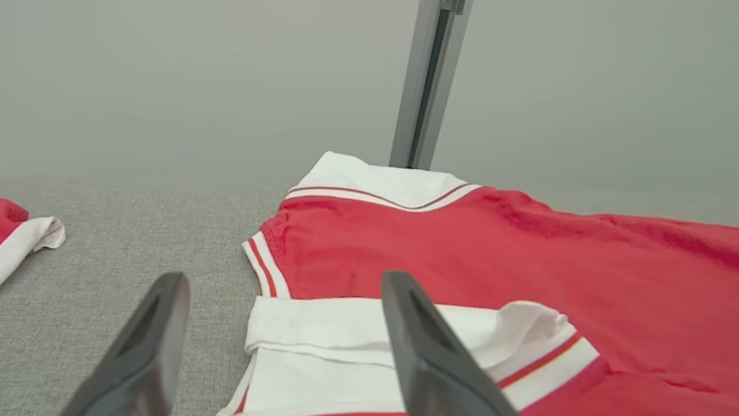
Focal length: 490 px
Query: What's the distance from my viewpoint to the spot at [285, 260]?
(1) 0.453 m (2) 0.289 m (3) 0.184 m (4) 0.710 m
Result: (2)
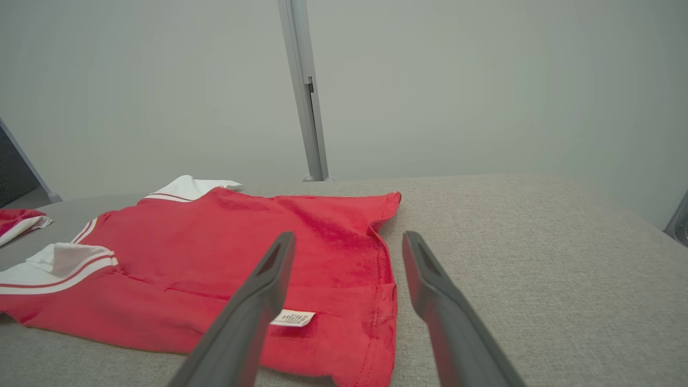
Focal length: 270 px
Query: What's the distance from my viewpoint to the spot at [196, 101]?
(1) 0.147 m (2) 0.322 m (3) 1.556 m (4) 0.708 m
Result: (4)
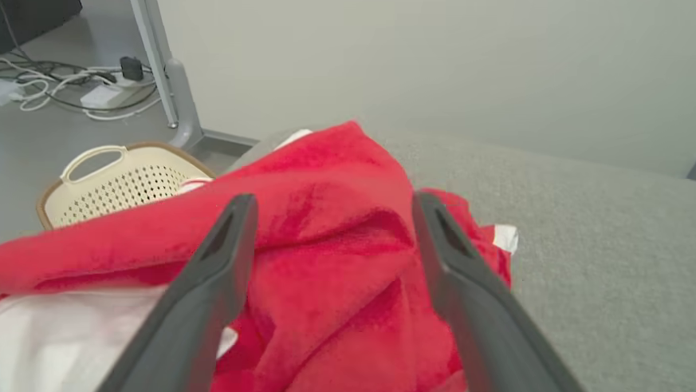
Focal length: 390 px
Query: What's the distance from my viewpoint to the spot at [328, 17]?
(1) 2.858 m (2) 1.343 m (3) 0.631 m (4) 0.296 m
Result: (3)
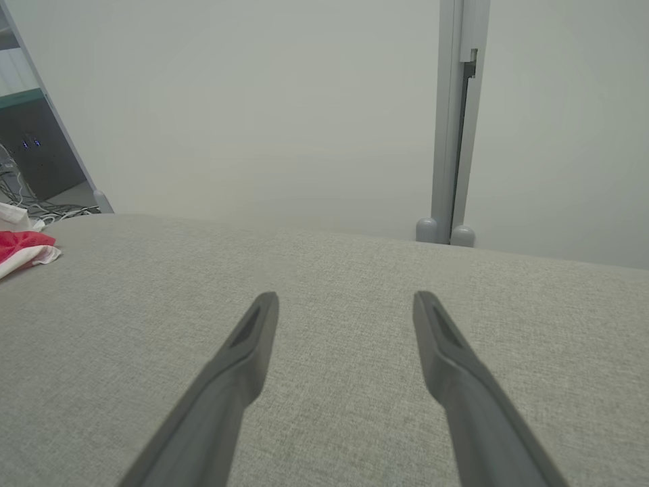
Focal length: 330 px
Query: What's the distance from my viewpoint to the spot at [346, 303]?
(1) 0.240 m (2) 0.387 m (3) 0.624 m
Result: (1)
